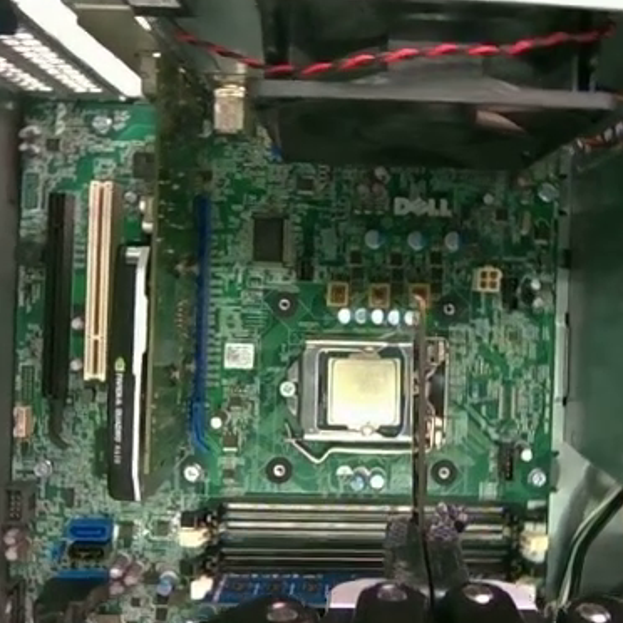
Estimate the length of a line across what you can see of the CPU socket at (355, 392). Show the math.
Actual span: about 4.6 cm
Edge pixels: (355, 340), (355, 442)
Span in the image = 442 - 340 = 102 px
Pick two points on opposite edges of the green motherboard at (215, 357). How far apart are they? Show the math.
Actual span: about 24.4 cm
Edge pixels: (17, 348), (555, 374)
Span in the image = sqrt((555 - 17)^2 + (374 - 348)^2) = 539 px
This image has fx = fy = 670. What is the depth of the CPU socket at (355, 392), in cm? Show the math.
Depth = focal length * actual span / span in the image = 670 * 4.6 / 102 = 30.2 cm
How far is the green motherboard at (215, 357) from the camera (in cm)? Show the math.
Depth = focal length * actual span / span in the image = 670 * 24.4 / 539 = 30.3 cm
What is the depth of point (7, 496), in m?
0.287
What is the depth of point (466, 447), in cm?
30.4
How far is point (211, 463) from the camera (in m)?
0.299
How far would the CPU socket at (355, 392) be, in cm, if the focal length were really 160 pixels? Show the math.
Depth = focal length * actual span / span in the image = 160 * 4.6 / 102 = 7.2 cm
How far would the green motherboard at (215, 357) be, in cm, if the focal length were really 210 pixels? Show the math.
Depth = focal length * actual span / span in the image = 210 * 24.4 / 539 = 9.5 cm
